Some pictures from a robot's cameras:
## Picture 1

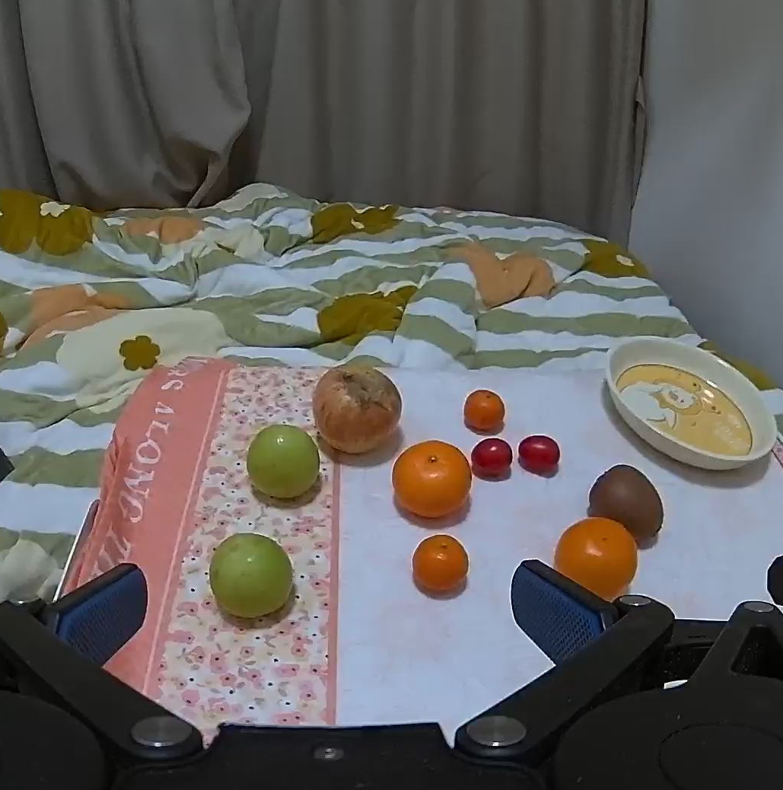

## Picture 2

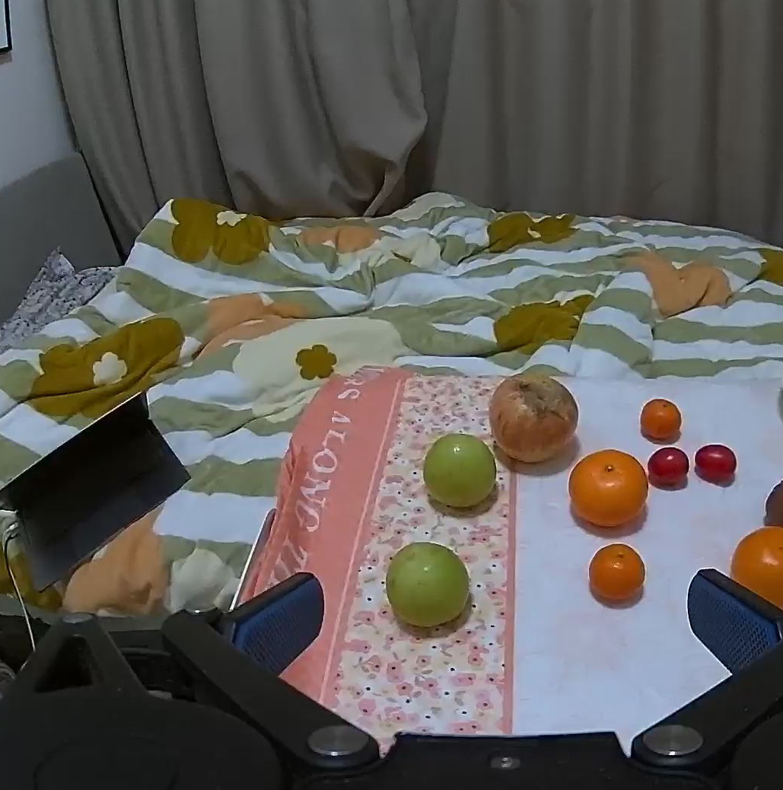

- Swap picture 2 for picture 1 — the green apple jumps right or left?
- left
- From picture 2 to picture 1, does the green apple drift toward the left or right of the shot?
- left
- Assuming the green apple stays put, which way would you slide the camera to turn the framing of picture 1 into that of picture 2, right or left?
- left
